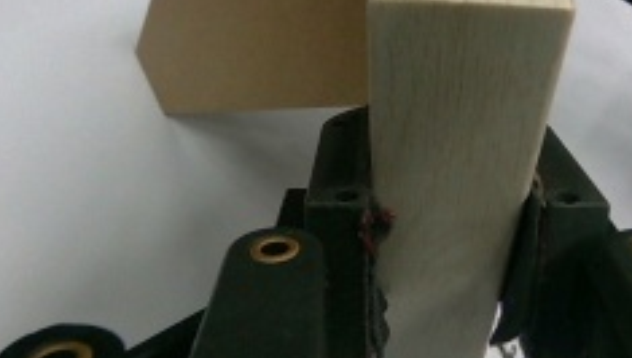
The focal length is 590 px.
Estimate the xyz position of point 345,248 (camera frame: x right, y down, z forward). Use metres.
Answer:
(0.004, 0.009, 0.081)

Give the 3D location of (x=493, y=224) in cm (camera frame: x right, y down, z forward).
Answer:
(2.5, 0.7, 8.2)

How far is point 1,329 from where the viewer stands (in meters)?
0.215

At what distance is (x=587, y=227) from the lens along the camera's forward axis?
75 mm

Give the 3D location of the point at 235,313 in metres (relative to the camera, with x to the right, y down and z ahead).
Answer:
(-0.008, 0.014, 0.063)

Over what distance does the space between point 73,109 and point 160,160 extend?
4.8 cm

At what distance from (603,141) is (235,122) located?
23.4 centimetres

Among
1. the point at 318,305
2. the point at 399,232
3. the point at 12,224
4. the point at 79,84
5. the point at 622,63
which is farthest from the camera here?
the point at 622,63

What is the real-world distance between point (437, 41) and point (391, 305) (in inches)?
1.89

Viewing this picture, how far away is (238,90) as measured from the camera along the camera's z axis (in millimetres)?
257

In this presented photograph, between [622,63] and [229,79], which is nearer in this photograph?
[229,79]

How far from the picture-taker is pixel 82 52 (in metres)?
0.306

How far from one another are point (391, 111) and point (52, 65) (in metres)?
0.265

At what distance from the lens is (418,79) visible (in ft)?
0.226

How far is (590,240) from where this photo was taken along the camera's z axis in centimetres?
7.5

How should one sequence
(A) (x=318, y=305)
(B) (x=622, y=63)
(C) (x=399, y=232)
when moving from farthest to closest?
(B) (x=622, y=63)
(C) (x=399, y=232)
(A) (x=318, y=305)

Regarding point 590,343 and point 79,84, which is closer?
point 590,343

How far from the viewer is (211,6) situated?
0.253 metres

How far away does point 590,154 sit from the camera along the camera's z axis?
13.70 inches

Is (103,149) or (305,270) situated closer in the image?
(305,270)

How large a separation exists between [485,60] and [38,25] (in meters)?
0.300

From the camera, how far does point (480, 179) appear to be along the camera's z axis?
7.7 cm

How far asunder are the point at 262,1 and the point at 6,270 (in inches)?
5.49
